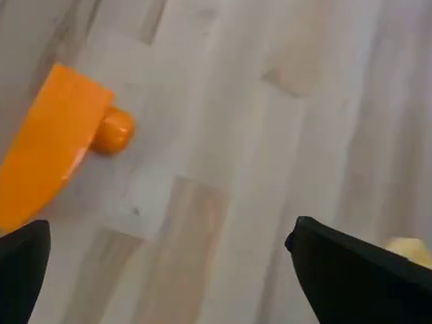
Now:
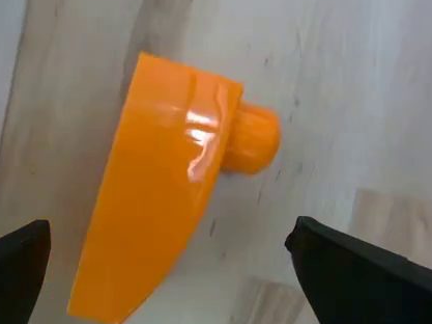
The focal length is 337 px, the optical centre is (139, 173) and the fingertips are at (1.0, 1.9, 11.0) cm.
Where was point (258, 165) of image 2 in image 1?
[115, 150]
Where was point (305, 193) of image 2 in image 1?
[141, 174]
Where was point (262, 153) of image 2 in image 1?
[120, 141]
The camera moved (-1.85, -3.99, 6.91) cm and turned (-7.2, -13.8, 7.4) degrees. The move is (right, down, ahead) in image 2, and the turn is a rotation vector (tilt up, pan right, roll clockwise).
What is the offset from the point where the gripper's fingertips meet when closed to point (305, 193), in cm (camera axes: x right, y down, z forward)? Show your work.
Same point in image 1: (141, 174)
Lens distortion: small
Corrected for the turn = (141, 174) rotated by (7.2, 13.8, -7.4) degrees = (221, 125)
Shift in x = 221 - 305 = -84 px
Pixels from centre = 221 - 139 = 82 px
Depth = (focal length · move right - pixels from centre · move ahead) / shift = (337 · (-1.85) - 82 · 6.91) / (-84) = (-623.45 - 566.62) / (-84) = -1190.07 / (-84) = 14.2 cm
Right of the camera = (x - centre x) · depth / focal length = (305 - 139) · 14.2 / 337 = 7.0 cm
Down from the camera = (y - centre y) · depth / focal length = (193 - 173) · 14.2 / 337 = 0.8 cm
From the fingertips = (right, down, depth) - fingertips = (7.0, 0.8, 14.2) - (1.0, 1.9, 11.0) = (6.0, -1.1, 3.2) cm
Between the fingers? no
